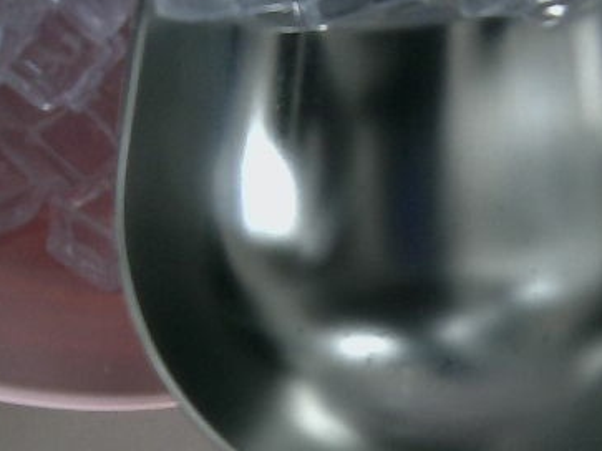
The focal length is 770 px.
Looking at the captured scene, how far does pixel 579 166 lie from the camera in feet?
0.468

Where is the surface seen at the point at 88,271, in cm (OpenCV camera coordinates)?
(-5.2, 1.1, 19.3)

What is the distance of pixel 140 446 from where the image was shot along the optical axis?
10.18 inches

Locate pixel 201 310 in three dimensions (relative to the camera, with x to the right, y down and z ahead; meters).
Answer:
(-0.018, 0.016, 0.140)

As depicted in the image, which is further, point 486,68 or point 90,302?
point 90,302

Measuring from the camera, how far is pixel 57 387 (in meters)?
0.156

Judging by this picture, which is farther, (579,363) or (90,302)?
(90,302)

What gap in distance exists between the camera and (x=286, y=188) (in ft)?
0.472

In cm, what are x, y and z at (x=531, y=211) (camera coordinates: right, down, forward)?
(4.3, -0.3, 14.1)

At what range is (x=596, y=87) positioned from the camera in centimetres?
14.4

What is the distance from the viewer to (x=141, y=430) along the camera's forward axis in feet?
0.844

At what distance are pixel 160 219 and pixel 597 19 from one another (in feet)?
0.293

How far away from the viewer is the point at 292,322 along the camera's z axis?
13.9 centimetres

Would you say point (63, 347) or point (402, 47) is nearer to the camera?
point (402, 47)

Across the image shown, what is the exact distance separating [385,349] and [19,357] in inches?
3.05

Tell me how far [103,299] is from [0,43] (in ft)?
0.200

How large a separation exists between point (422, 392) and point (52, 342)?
84 mm

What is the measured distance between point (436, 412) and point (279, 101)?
0.207 feet

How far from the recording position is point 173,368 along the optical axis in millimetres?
136

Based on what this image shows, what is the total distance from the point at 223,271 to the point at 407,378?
39 mm

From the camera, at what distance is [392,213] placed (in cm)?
14.2
